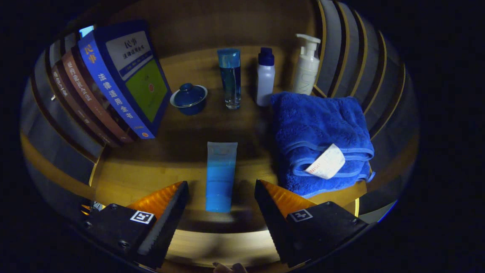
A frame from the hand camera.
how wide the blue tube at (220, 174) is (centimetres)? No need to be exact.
Approximately 4 cm.

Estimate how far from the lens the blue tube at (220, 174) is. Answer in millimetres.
Approximately 177 mm.

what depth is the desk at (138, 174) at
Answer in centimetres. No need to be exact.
Approximately 19 cm.

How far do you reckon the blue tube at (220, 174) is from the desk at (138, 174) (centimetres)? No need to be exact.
Approximately 14 cm.

